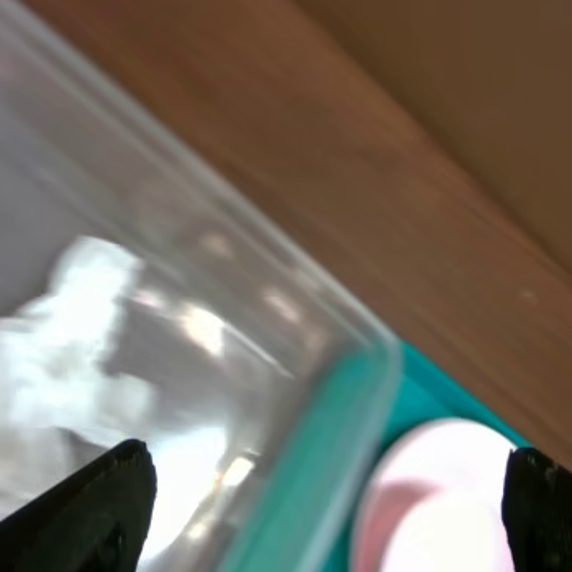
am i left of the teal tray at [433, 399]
yes
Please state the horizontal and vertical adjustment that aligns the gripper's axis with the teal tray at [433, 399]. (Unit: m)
right by 0.077 m, down by 0.186 m
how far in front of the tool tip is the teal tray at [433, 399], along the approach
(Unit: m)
0.250 m
